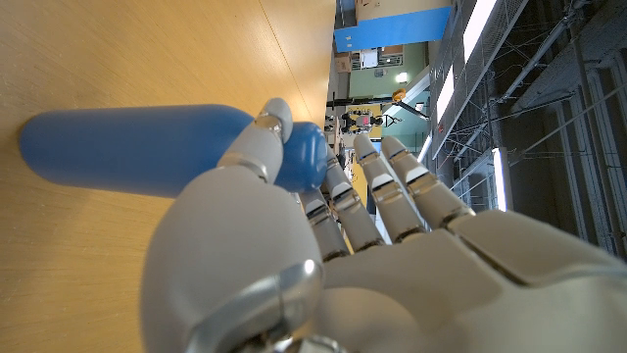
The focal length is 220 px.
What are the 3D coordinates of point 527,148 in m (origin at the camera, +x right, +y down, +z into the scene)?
(3.197, -0.542, 3.272)

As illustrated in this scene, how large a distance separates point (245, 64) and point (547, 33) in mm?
4974

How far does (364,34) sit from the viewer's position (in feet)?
16.934

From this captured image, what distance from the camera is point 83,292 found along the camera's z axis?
22.7cm

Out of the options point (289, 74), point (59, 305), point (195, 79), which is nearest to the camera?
point (59, 305)

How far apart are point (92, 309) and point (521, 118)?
5201 millimetres

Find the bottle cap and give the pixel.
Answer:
[301, 158]

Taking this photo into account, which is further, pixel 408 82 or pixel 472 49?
pixel 408 82

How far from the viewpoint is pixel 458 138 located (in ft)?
15.033

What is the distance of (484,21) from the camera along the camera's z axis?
10.811 feet

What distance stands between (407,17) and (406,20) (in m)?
0.051

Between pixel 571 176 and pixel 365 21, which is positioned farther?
pixel 365 21

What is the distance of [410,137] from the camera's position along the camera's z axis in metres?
5.319

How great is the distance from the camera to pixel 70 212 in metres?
0.213

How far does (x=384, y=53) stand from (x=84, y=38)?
6166mm

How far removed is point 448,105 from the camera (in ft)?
14.728

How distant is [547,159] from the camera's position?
3471 millimetres

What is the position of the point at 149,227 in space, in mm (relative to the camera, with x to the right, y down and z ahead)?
(-221, 49, 290)
